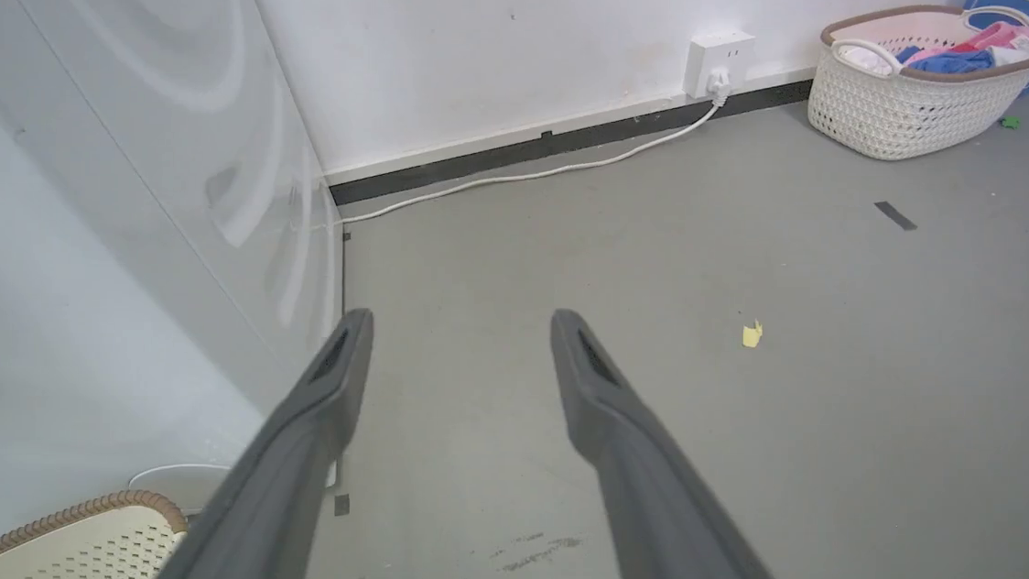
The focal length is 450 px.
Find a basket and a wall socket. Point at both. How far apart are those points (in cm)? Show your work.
Basket: at (901, 114), depth: about 62.5 cm
Wall socket: at (721, 51), depth: about 71.6 cm
Difference across the image: about 25.7 cm
Depth difference = 71.6 - 62.5 = 9.1 cm
Straight-line distance = sqrt(difference across the image^2 + depth difference^2) = sqrt(25.7^2 + 9.1^2) = 27.3 cm
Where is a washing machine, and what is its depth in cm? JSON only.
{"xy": [103, 237], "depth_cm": 21.3}
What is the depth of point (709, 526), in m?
0.060
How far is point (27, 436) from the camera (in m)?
0.313
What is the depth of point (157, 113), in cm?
28.0
